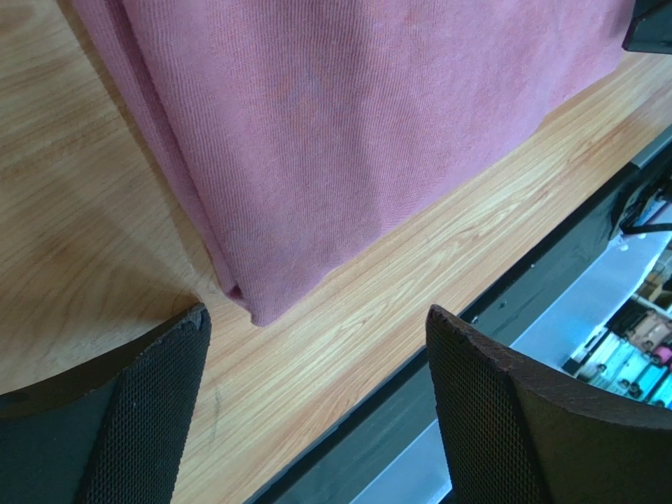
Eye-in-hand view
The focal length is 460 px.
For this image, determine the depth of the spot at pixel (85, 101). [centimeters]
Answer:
The depth is 9.2 centimeters.
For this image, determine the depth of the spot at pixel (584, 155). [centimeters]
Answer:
The depth is 31.6 centimeters.
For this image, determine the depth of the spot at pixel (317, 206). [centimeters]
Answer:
The depth is 14.4 centimeters.
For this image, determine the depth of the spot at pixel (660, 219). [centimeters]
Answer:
The depth is 48.6 centimeters.
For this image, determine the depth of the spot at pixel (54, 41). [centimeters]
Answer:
The depth is 8.3 centimeters.
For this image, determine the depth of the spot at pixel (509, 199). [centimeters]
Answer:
The depth is 27.1 centimeters.
